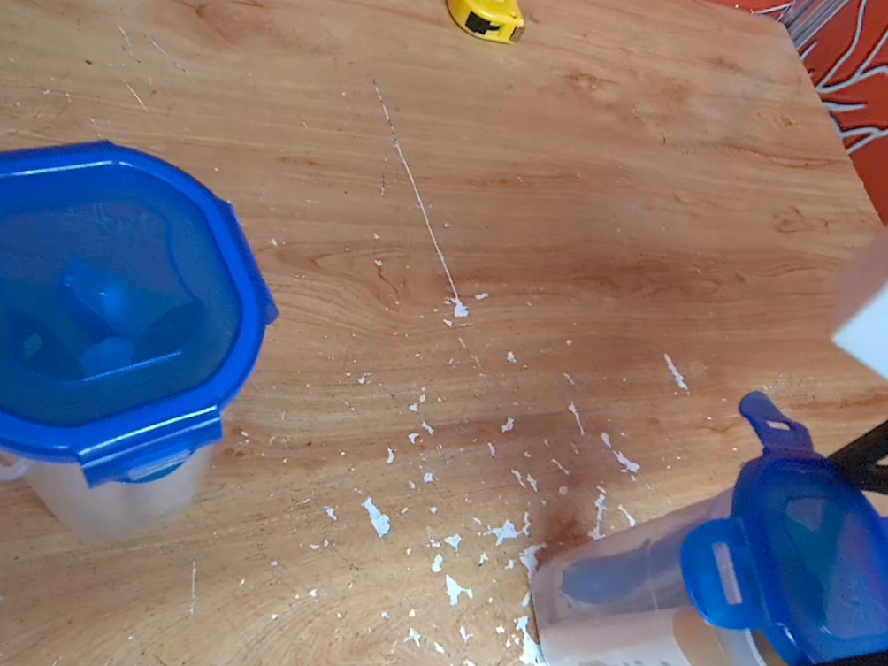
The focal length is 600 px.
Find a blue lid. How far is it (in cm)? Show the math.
Location: (72, 290)
Opposite edges: (16, 453), (129, 149)
Span in the image = √((129 − 16)² + (453 − 149)²) = 324 px
Physical span ≈ 8.5 cm
Depth = focal length × physical span ÷ span in the image = 600 × 8.5 ÷ 324 = 15.7 cm
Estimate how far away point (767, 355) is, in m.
0.480
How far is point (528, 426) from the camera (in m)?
0.368
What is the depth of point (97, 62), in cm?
34.4
